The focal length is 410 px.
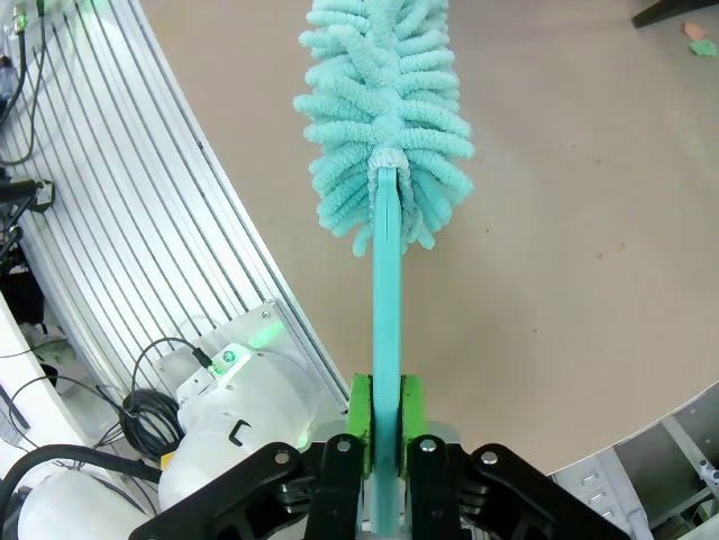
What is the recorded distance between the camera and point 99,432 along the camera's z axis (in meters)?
0.616

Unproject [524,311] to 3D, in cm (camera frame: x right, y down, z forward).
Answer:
(15.1, 3.0, 34.7)

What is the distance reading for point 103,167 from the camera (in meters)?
0.494

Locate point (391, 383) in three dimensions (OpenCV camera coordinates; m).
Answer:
(0.011, 0.034, 0.129)

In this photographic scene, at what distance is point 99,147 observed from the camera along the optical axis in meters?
0.486

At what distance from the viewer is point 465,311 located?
0.353 m

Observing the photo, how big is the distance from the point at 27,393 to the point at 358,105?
0.757m

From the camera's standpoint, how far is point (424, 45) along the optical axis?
0.146 meters

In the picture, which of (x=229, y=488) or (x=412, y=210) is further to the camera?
(x=412, y=210)

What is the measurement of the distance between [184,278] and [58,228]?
0.863ft

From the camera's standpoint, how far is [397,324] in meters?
0.132

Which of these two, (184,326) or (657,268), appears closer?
(657,268)

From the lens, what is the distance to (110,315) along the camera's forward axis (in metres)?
0.568

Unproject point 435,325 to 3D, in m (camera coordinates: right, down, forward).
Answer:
(0.070, 0.043, 0.361)

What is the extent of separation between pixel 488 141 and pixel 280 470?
11.61 inches

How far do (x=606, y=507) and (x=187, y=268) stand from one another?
4.659ft

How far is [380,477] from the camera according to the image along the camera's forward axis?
0.127m

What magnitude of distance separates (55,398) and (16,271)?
0.239 metres

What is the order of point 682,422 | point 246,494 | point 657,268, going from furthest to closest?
point 682,422 → point 657,268 → point 246,494

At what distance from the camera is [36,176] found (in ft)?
1.680

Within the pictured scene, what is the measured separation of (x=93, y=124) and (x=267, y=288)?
36.5 centimetres

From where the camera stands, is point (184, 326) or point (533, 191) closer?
point (533, 191)

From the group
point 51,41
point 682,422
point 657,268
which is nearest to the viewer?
point 657,268
